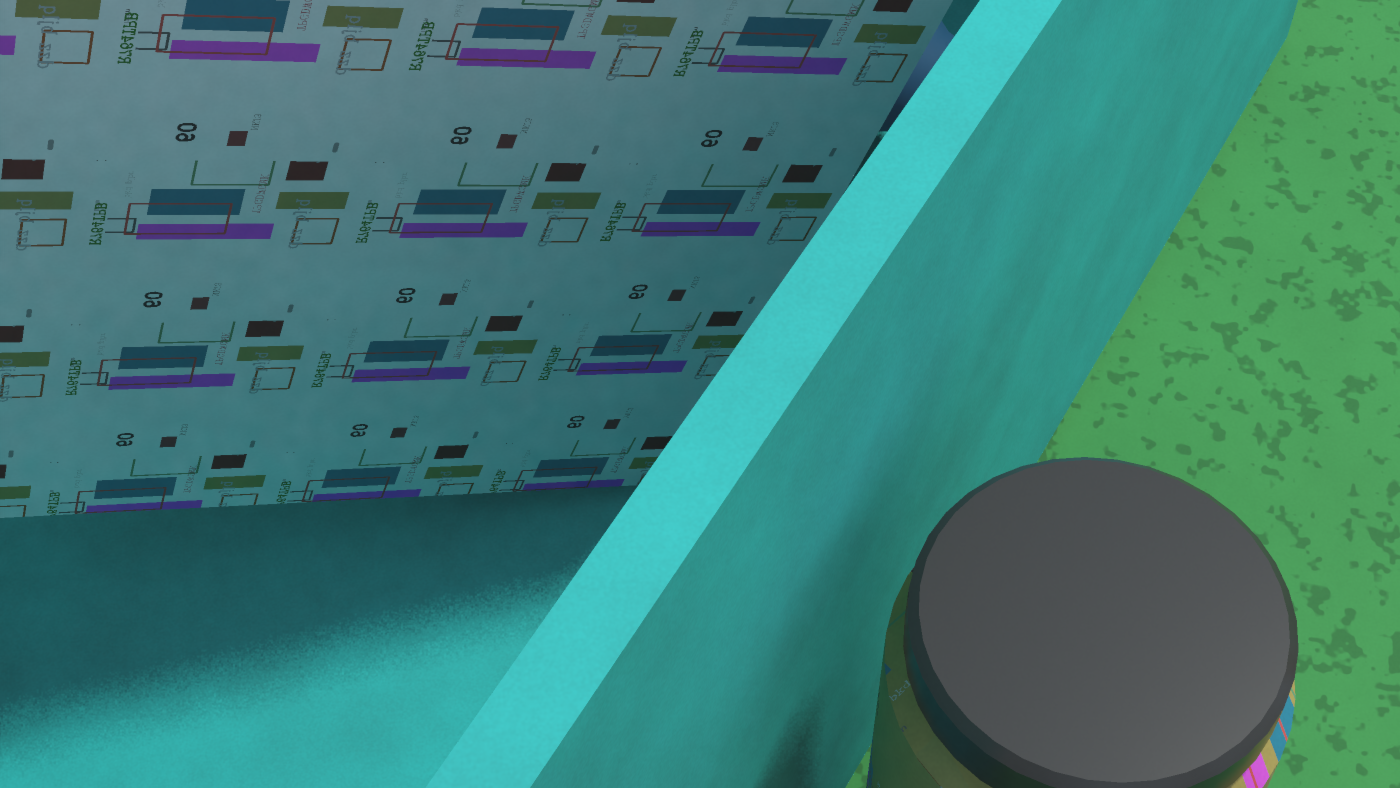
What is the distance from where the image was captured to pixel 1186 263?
667 millimetres

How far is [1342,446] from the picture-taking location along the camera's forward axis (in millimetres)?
630

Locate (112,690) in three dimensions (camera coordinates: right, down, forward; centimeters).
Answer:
(-15.0, 7.6, 58.2)

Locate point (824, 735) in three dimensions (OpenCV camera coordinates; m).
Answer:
(0.028, 0.077, 0.515)

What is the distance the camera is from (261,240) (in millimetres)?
481

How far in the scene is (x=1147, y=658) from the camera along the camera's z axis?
418 mm

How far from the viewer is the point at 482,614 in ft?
1.95

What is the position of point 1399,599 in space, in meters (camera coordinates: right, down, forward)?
(0.185, 0.054, 0.602)

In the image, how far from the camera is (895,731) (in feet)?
1.43

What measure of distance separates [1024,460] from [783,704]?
166 millimetres

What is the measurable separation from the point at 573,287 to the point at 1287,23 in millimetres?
292

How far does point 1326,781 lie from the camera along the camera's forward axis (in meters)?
0.57

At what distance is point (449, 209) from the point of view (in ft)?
1.60

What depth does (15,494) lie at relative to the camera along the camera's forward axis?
54.2 centimetres

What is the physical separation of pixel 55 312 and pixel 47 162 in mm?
51

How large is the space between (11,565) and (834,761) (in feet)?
0.75

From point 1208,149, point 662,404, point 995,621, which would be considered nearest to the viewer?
point 995,621

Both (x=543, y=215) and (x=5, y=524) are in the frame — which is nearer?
(x=543, y=215)

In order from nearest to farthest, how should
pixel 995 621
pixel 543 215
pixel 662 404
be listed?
pixel 995 621, pixel 543 215, pixel 662 404

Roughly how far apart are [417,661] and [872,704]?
0.12m

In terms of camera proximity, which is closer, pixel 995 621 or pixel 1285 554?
pixel 995 621

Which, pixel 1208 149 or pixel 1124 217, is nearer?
pixel 1124 217

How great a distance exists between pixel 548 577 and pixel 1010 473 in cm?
19.0
